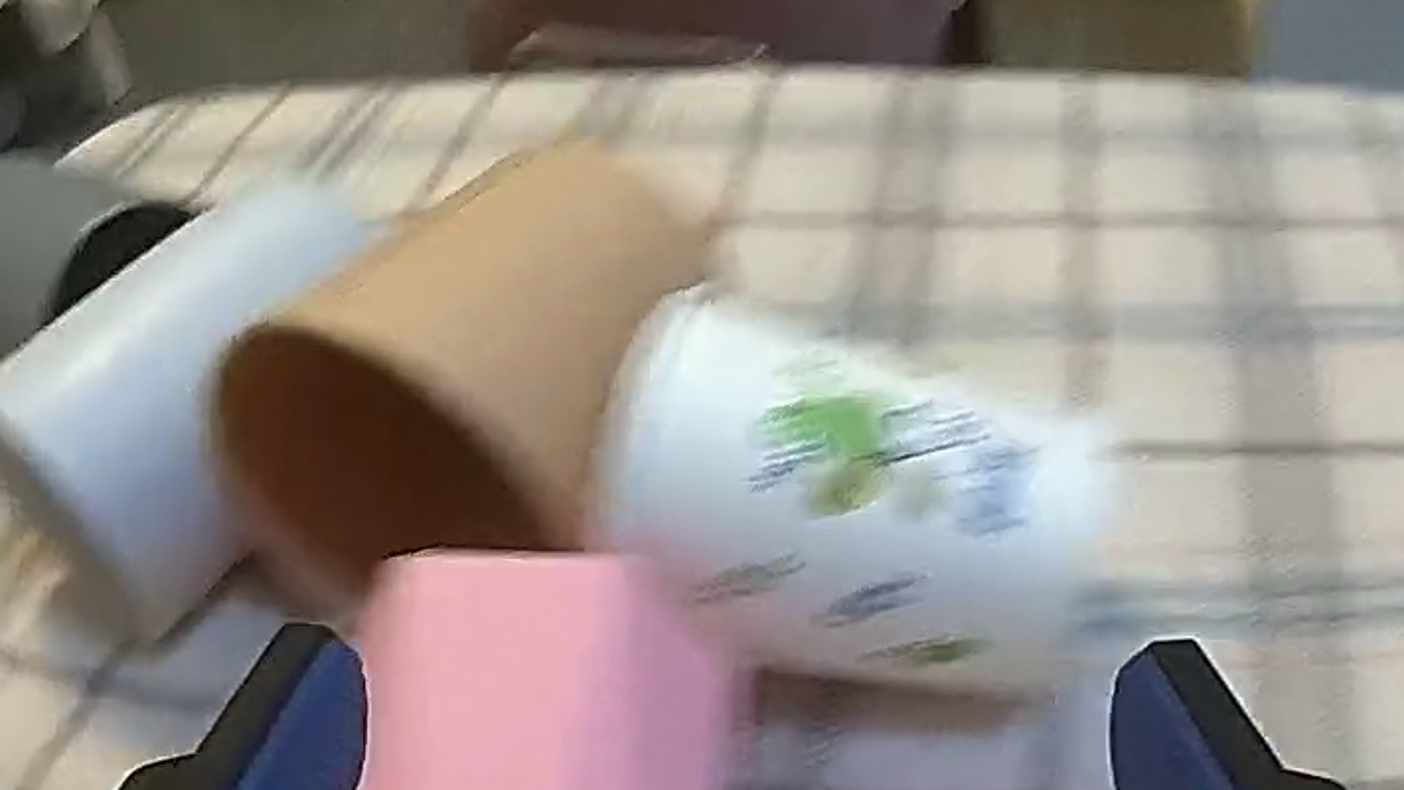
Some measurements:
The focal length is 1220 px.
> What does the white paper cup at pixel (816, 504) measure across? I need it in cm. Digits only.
5.5
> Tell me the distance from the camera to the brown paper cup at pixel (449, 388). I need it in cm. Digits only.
19.2
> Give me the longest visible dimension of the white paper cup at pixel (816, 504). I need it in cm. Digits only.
8.3
